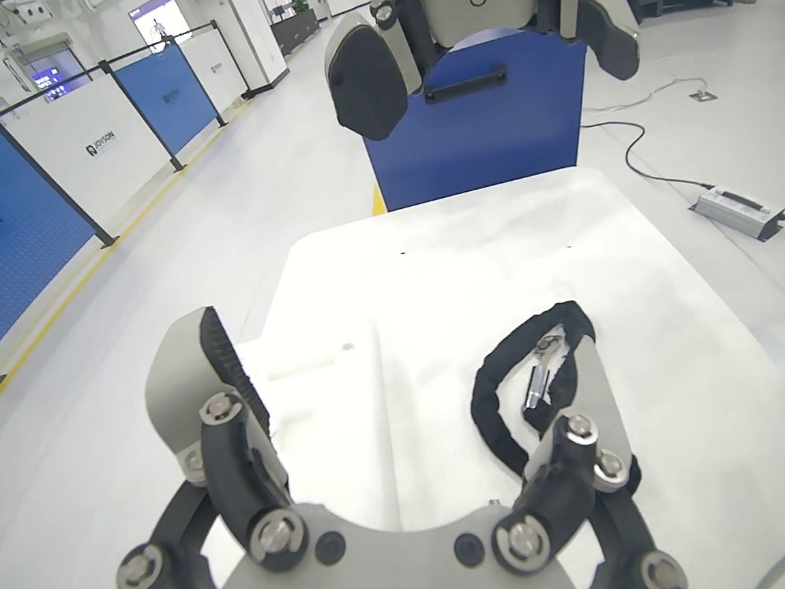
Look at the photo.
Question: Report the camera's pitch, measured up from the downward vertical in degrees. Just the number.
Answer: 49

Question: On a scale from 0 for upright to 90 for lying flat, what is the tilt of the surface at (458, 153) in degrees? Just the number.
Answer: 2

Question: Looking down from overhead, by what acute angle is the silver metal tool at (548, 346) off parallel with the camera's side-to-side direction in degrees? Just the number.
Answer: 57

